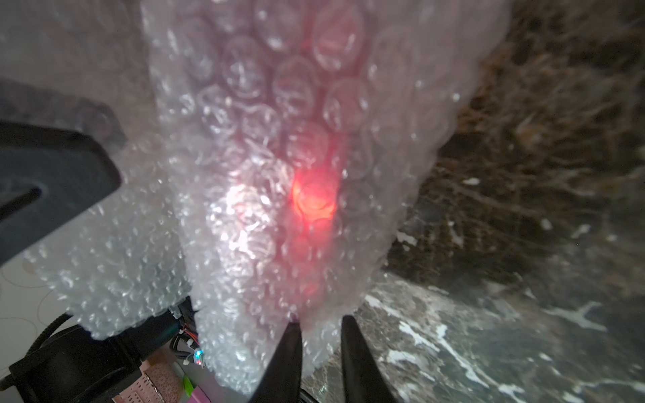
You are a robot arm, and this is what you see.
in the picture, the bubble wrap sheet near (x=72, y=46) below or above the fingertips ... above
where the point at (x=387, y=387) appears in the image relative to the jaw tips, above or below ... below
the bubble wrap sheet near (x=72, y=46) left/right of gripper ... left
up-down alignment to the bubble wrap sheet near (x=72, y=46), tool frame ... up 0.096 metres
